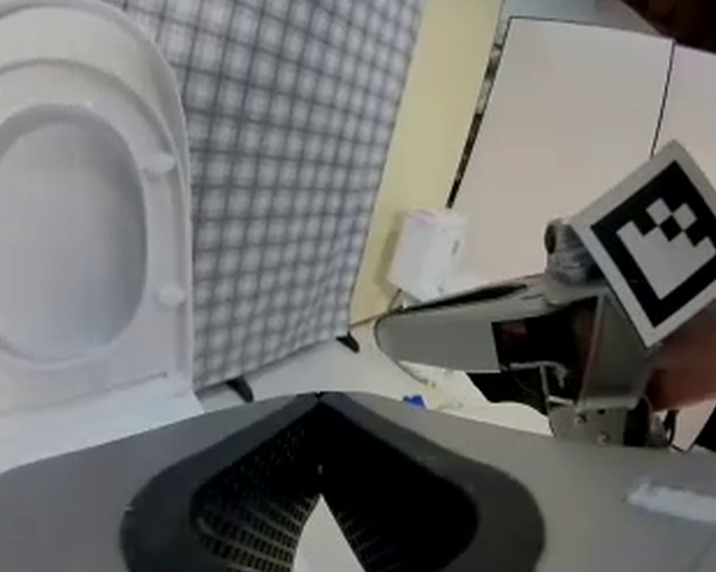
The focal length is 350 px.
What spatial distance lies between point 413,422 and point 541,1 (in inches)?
132.62

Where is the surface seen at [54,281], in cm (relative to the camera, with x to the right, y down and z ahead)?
(-39.8, 1.3, 36.8)

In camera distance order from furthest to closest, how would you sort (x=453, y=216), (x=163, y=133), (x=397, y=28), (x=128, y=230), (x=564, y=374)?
(x=453, y=216) > (x=397, y=28) > (x=128, y=230) > (x=163, y=133) > (x=564, y=374)

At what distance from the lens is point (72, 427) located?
383mm

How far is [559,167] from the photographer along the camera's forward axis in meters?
1.606

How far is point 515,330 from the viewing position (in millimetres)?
169

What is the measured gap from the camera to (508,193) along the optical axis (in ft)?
5.816

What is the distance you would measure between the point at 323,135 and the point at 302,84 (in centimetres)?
17.2

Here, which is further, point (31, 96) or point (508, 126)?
point (508, 126)

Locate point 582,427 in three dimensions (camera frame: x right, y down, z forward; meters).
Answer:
(0.112, 0.073, 0.165)

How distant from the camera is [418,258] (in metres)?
1.370

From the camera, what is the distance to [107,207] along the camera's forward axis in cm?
39.5

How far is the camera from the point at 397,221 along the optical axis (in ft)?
4.894

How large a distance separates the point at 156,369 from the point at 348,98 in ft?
2.836

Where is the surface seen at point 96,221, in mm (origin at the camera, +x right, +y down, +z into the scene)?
(-352, -75, 388)

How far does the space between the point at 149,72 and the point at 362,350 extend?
137.2cm

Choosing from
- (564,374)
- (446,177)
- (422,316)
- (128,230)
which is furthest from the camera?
(446,177)

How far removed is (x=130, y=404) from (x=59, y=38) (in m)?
0.502

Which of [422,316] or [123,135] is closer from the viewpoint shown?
[422,316]

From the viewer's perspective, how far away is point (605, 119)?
143.2cm

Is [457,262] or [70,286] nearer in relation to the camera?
[70,286]

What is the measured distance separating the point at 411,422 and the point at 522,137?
6.417 ft

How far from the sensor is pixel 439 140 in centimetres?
147.6
